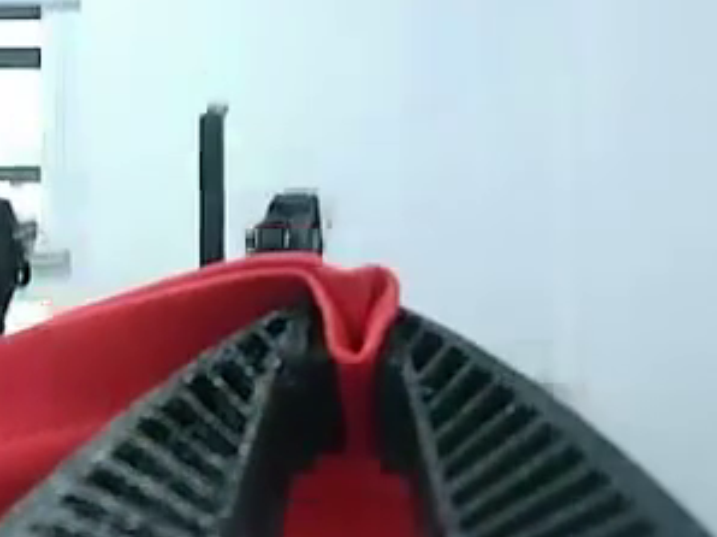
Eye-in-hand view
est. distance the surface at (359, 49) to the surface at (492, 25)	0.2 metres
3D distance between the surface at (482, 227) and the surface at (253, 138)	0.4 metres
the surface at (528, 292) → the surface at (186, 87) length	0.6 metres
estimated depth of the surface at (359, 49)	1.5 metres
